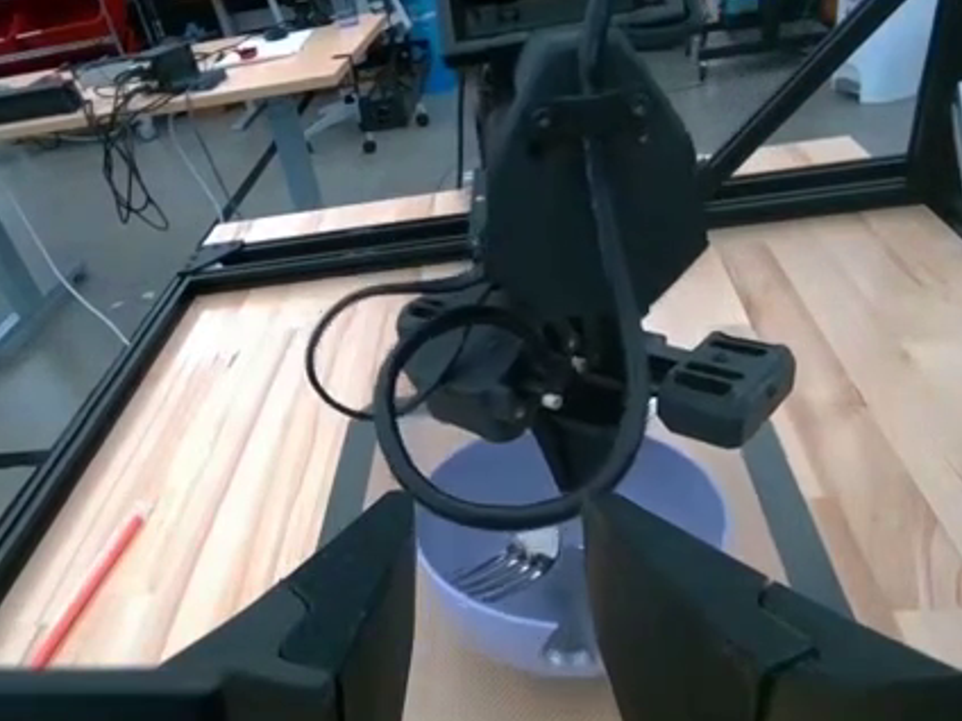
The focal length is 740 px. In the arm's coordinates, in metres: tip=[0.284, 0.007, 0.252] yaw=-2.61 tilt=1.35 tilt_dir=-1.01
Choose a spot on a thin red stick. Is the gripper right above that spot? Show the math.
Thin red stick: pixel (94, 588)
Where the gripper would land: below the image
Error right in the image ≈ -0.278 m
Error up in the image ≈ 0.253 m
Image right, in the arm's axes = (cos(yaw), sin(yaw)) = (cos(-2.61), sin(-2.61)) = (-0.862, -0.507)
Image up, in the arm's axes = (-sin(yaw), cos(yaw)) = (0.507, -0.862)
Move = error right × image right + error up × image up = -0.278 × (-0.862, -0.507) + 0.253 × (0.507, -0.862) = (0.368, -0.077) m
Target = tip + move = (0.284, 0.007) + (0.368, -0.077) = (0.652, -0.070) m
Distance to move = √(0.368² + (-0.077)²) = 0.376 m
Lined up (within 0.02 m)? 0.376 ≥ 0.02, so no
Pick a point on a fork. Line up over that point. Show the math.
Fork: pixel (504, 574)
Where the gripper would land: below the image
Error right in the image ≈ -0.010 m
Error up in the image ≈ 0.192 m
Image right, in the arm's axes = (cos(yaw), sin(yaw)) = (cos(-2.61), sin(-2.61)) = (-0.862, -0.507)
Image up, in the arm's axes = (-sin(yaw), cos(yaw)) = (0.507, -0.862)
Move = error right × image right + error up × image up = -0.010 × (-0.862, -0.507) + 0.192 × (0.507, -0.862) = (0.106, -0.160) m
Target = tip + move = (0.284, 0.007) + (0.106, -0.160) = (0.390, -0.153) m
Distance to move = √(0.106² + (-0.160)²) = 0.192 m
Lined up before moving (within 0.02 m)? 0.192 ≥ 0.02, so no
